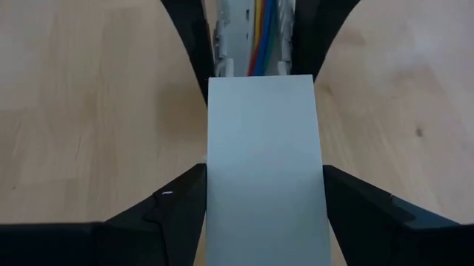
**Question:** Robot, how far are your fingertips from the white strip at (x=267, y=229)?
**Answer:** 2.3 centimeters

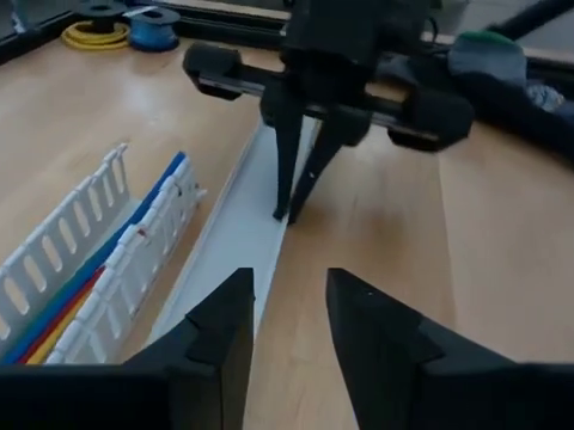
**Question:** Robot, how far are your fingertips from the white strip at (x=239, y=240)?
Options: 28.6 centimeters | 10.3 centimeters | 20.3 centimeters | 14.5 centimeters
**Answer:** 14.5 centimeters

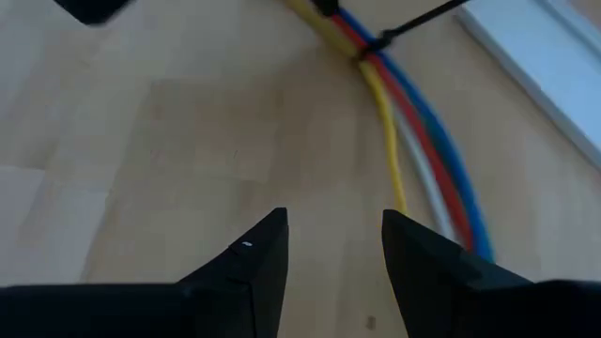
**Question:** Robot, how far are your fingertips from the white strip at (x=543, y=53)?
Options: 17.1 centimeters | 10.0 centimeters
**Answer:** 17.1 centimeters

